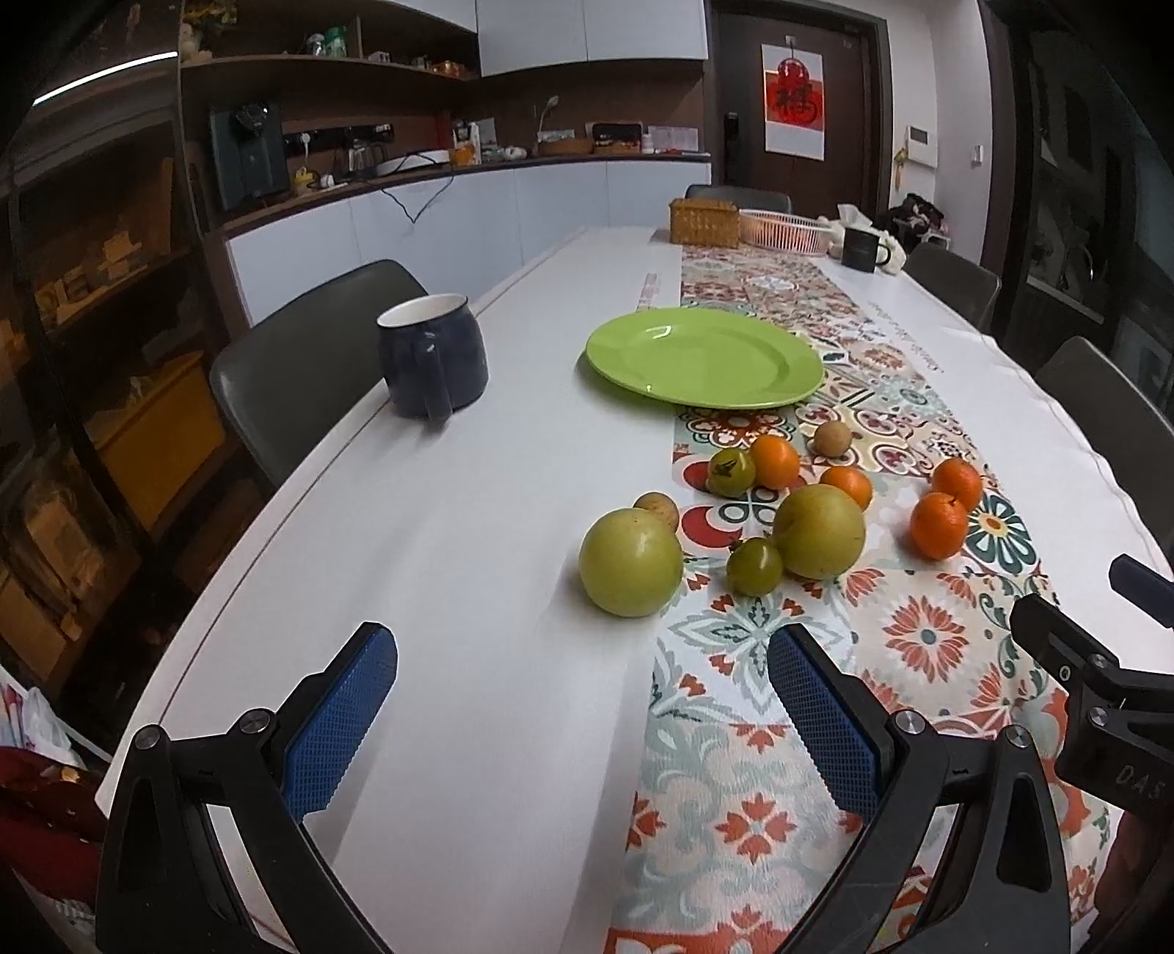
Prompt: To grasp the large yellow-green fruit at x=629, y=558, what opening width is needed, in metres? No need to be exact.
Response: 0.05

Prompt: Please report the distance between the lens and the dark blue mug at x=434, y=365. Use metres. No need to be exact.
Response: 0.31

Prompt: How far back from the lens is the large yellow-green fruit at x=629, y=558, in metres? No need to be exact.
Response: 0.19

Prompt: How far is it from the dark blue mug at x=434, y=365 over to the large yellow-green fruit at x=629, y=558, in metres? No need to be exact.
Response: 0.21

